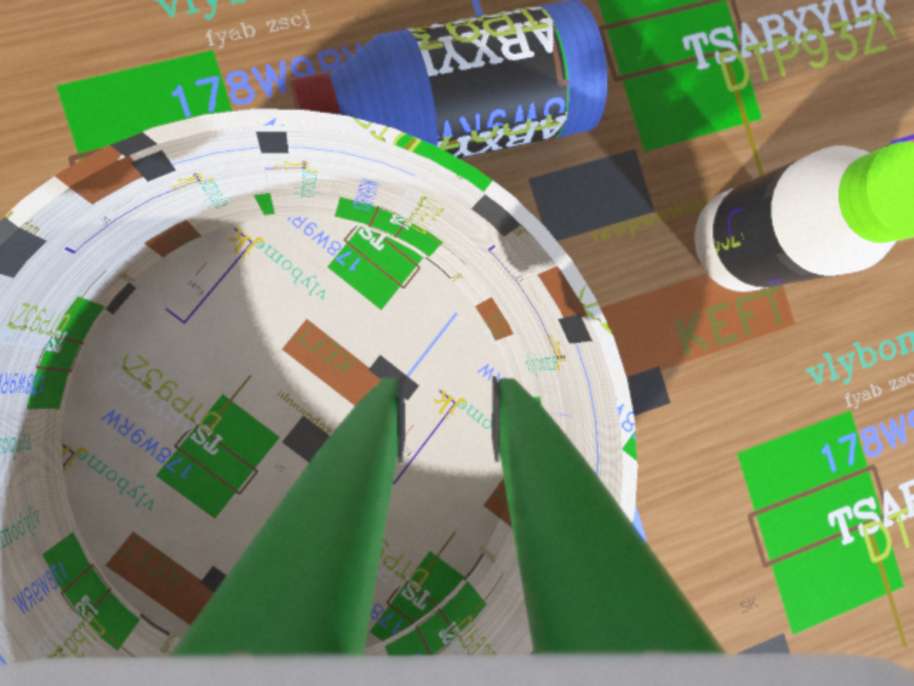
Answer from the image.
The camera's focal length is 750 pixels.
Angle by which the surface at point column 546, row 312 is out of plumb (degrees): 1 degree
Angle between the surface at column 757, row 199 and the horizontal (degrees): 90 degrees
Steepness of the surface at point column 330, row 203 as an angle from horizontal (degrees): 86 degrees
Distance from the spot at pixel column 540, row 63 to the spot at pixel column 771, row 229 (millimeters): 102 mm
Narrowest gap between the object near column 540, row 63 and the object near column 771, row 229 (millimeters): 63 mm
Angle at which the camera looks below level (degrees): 79 degrees
